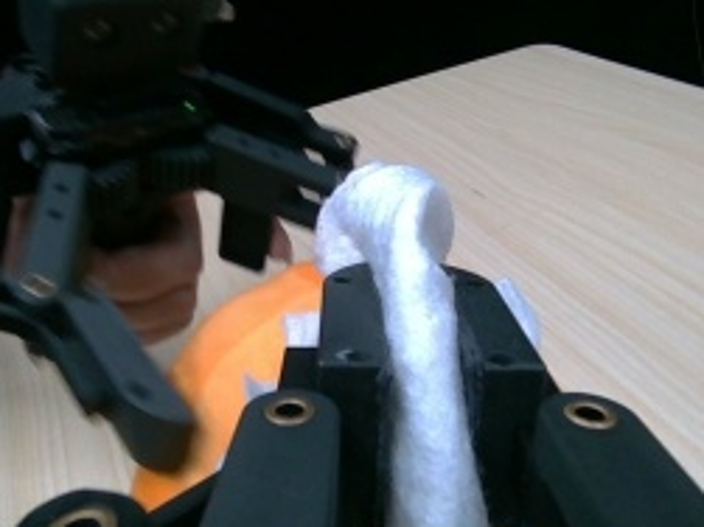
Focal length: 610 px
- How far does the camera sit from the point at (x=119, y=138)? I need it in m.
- 0.17 m
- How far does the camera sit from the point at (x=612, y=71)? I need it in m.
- 0.58 m
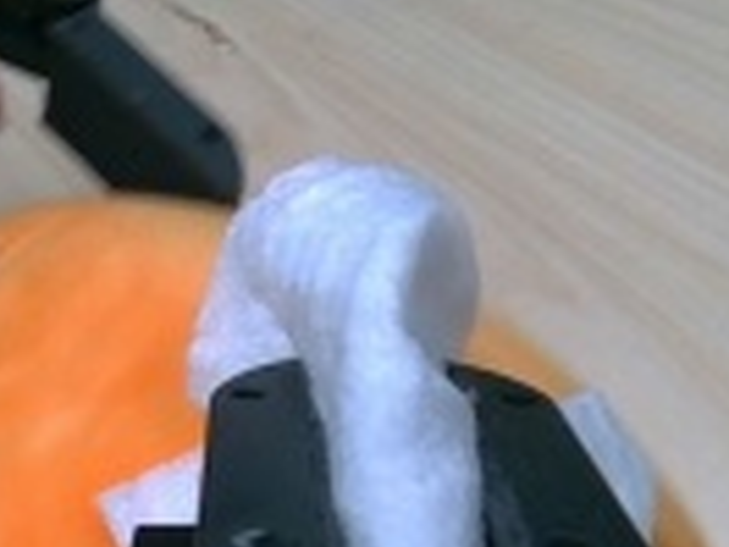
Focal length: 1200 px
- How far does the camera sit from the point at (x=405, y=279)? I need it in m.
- 0.10 m
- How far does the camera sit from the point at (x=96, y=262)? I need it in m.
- 0.14 m
